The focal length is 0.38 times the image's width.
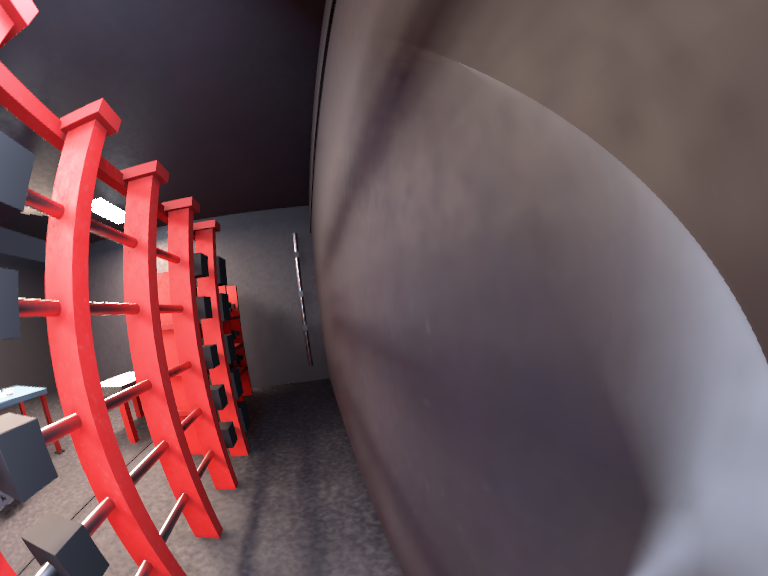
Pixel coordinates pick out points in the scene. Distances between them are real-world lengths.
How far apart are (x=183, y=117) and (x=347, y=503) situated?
11.436 ft

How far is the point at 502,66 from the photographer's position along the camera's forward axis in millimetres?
178

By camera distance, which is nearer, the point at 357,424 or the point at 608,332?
the point at 608,332

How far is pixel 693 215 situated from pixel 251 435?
353.7 centimetres

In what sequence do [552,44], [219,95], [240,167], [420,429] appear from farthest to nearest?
[240,167] → [219,95] → [420,429] → [552,44]

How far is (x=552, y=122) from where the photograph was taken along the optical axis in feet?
0.498

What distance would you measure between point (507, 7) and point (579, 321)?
255 millimetres

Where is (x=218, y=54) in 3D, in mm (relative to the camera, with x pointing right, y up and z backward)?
(-1211, 1708, -1393)

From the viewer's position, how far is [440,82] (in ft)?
0.904

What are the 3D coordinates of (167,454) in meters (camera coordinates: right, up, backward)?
(-1.186, -0.912, -1.095)

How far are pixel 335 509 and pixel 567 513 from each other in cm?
192.0

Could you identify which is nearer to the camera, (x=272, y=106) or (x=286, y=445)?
(x=272, y=106)

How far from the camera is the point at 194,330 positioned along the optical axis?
172.1 centimetres

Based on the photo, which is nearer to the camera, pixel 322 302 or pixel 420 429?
pixel 420 429

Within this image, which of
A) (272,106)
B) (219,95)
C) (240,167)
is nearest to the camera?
(219,95)

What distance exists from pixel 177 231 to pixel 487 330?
2.210m

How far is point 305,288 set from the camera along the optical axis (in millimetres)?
5131

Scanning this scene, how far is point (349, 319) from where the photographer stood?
1.254 meters

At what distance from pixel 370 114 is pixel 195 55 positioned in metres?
2.013

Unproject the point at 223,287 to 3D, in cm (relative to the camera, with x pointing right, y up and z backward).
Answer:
(-229.8, 0.7, -373.4)

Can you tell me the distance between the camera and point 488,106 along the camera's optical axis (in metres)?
0.211

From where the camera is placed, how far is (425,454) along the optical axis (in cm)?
48.1

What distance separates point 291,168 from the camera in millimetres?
3608
